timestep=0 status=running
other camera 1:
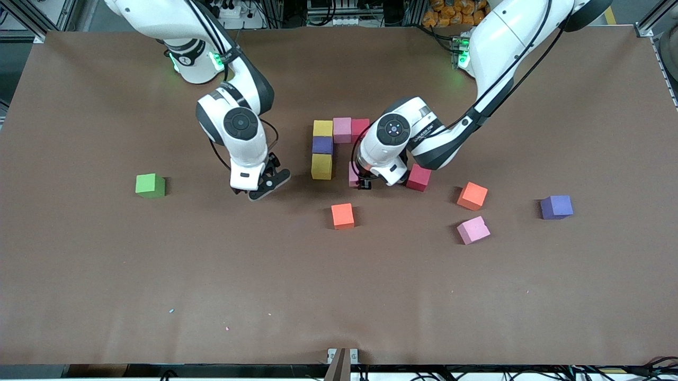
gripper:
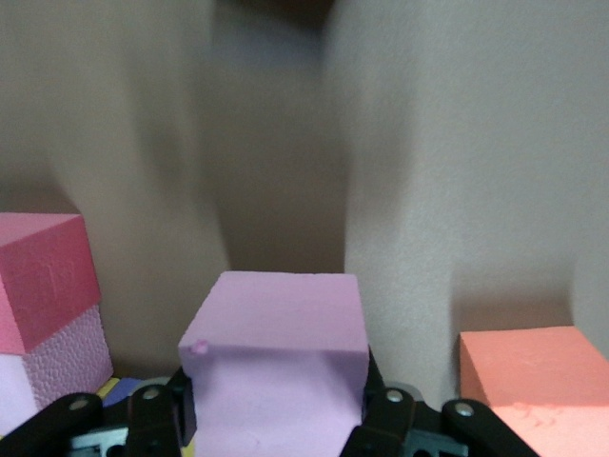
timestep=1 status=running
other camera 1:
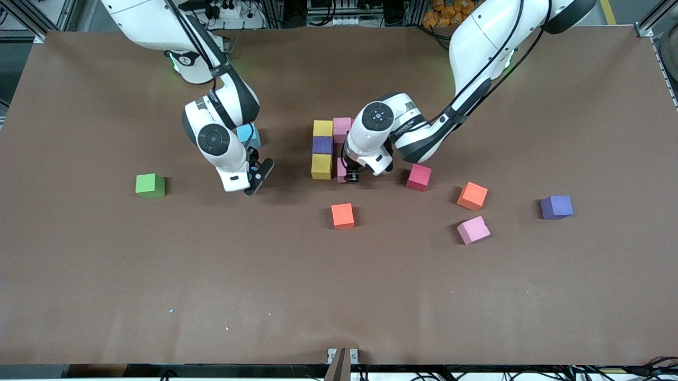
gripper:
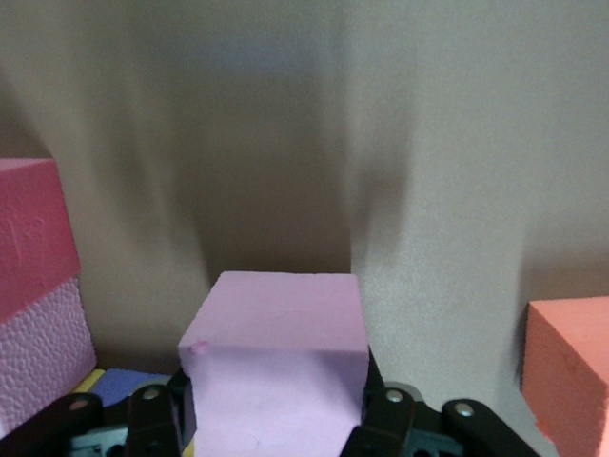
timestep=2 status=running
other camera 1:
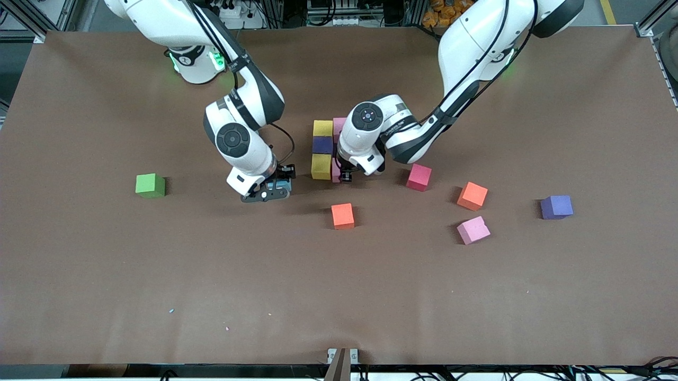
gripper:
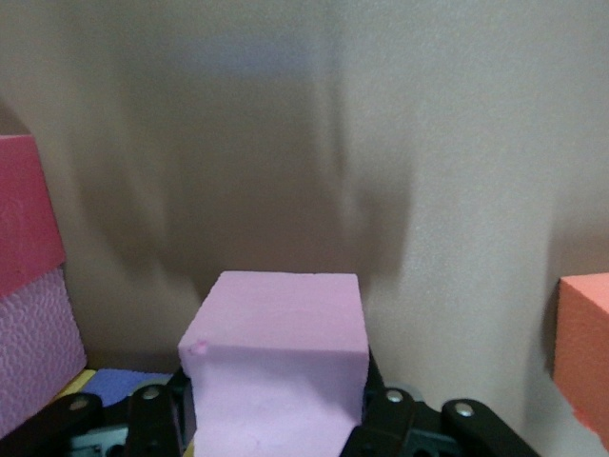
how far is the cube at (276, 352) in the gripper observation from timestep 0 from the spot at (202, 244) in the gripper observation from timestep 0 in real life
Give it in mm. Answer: It comes to 122 millimetres.
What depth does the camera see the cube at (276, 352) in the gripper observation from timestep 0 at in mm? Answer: 117 millimetres from the camera.
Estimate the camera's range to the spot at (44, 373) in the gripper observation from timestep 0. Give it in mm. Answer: Roughly 209 millimetres from the viewpoint.
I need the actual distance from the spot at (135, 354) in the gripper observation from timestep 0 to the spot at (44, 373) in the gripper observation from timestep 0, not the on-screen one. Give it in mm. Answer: Just about 57 millimetres.
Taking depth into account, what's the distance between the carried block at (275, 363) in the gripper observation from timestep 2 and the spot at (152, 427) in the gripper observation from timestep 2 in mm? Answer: About 37 millimetres.
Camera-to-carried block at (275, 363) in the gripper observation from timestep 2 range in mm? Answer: That's 115 millimetres.
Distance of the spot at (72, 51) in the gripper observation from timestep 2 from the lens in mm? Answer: Around 147 millimetres.
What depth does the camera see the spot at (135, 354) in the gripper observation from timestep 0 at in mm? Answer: It's 258 millimetres away.
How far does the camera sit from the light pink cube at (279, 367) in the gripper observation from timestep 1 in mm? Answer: It's about 117 millimetres away.
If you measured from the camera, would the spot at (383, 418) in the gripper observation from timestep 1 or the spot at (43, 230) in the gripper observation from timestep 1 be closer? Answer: The spot at (383, 418) in the gripper observation from timestep 1 is nearer the lens.
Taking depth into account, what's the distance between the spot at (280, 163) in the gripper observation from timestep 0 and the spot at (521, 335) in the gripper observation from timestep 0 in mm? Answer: Close to 166 millimetres.
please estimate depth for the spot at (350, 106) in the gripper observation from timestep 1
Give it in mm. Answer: I'd say 157 millimetres.
